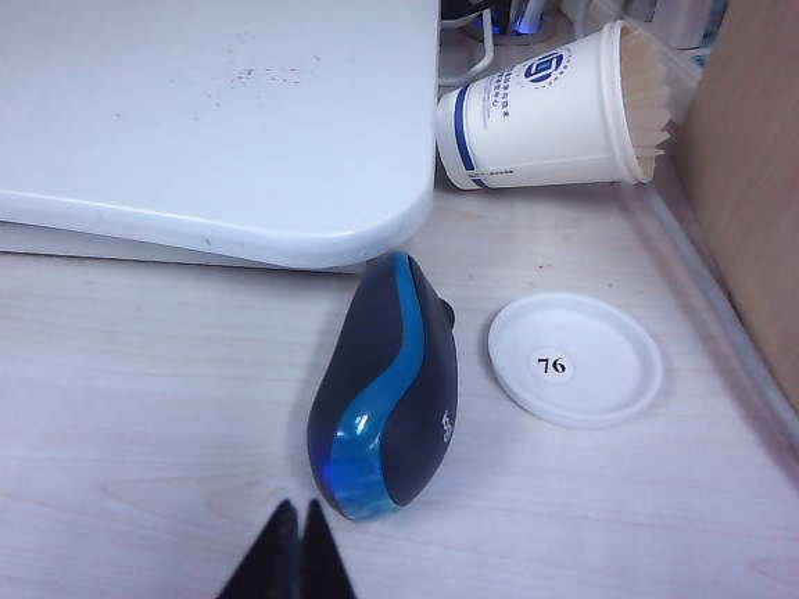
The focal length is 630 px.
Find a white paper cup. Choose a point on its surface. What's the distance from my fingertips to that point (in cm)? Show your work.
Where the fingertips would meet: at (304, 509), depth ≈ 9.6 cm
White paper cup: at (552, 108), depth ≈ 28.6 cm
Forward = object depth - fingertip depth = 28.6 - 9.6 = 19.0 cm
Right of the fingertips ≈ 9.5 cm
Down from the fingertips ≈ -10.7 cm
Distance = √(forward² + right² + down²) = √(19.0² + 9.5² + (-10.7)²) = 23.8 cm
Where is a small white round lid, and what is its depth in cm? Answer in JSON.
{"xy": [576, 359], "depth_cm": 26.2}
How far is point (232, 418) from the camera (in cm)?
24.8
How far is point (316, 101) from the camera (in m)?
0.314
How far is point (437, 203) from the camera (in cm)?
34.4
